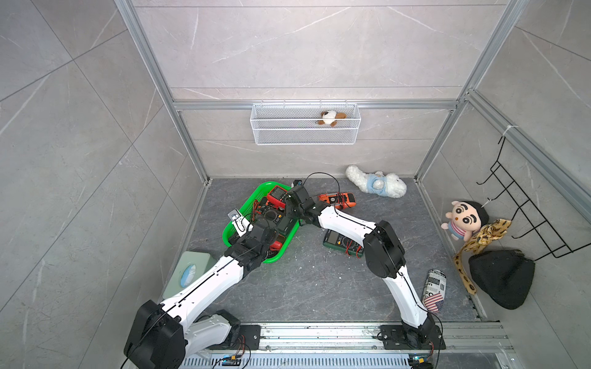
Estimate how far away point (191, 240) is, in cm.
100.0
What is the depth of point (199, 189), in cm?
124.2
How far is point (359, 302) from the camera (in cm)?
82.5
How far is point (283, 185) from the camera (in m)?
1.059
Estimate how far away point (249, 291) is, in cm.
85.1
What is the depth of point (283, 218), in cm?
95.8
